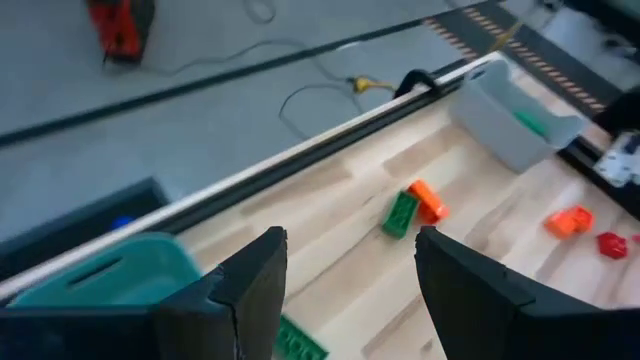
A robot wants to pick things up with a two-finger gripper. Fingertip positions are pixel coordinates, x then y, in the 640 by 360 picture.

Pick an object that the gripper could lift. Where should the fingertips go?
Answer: [[387, 193], [416, 228]]

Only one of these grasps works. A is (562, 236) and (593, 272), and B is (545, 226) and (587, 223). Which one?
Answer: B

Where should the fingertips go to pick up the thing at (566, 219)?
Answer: [[553, 208], [581, 241]]

